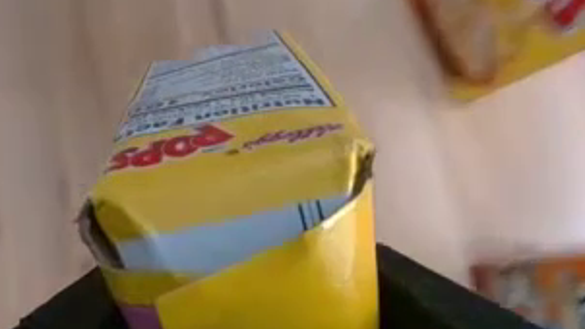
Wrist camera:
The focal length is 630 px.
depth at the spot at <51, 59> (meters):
0.394
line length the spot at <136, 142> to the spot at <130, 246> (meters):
0.020
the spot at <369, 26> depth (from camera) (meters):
0.308
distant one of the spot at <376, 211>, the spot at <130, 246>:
spot at <376, 211>
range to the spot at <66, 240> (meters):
0.375
